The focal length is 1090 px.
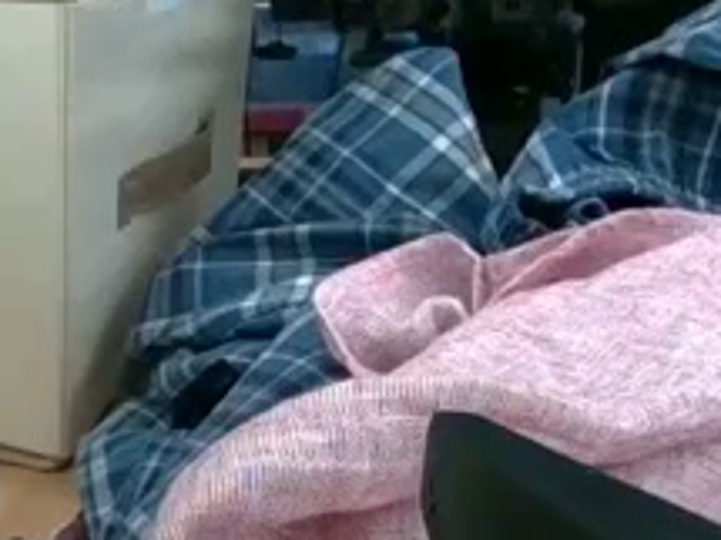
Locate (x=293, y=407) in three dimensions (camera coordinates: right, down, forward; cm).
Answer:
(-1.2, 2.3, 18.7)

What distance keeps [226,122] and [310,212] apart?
0.152 meters

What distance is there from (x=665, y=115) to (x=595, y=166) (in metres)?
0.034

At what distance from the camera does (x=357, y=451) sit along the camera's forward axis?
7.26 inches

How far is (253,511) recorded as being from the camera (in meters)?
0.176

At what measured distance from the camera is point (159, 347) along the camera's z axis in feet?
1.456

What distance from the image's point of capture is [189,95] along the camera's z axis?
535 millimetres

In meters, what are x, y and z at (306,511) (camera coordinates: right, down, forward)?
(-0.010, 0.040, 0.184)

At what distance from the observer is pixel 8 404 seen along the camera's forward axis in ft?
1.538

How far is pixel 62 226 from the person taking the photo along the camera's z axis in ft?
1.423

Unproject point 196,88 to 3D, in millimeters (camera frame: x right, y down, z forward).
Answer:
(-82, -90, 539)

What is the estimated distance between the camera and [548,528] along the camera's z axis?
0.088 metres

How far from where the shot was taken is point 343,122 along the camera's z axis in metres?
0.487

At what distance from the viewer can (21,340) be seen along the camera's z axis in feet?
1.495
